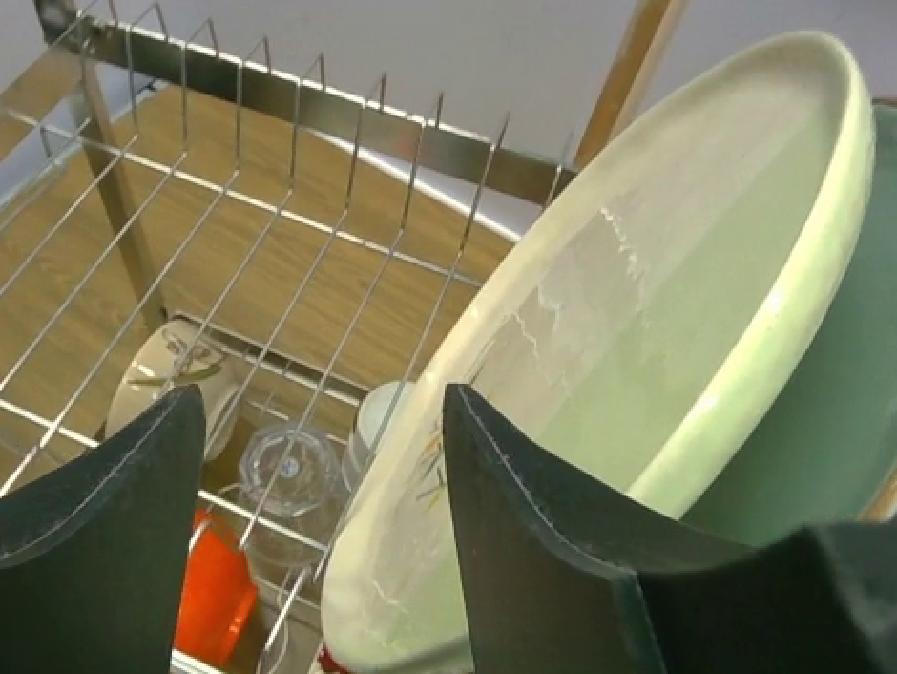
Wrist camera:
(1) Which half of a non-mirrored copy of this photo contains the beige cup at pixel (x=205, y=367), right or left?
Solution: left
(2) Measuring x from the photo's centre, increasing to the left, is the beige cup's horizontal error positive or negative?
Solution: positive
